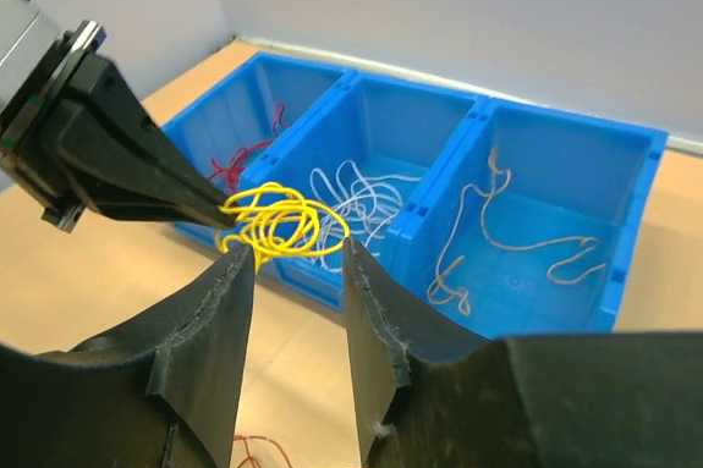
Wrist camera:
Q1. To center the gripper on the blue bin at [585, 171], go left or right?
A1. right

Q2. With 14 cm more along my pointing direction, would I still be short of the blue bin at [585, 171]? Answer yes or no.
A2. yes

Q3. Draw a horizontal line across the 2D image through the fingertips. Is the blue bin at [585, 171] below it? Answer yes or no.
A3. no

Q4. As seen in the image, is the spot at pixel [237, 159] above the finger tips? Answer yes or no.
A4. yes

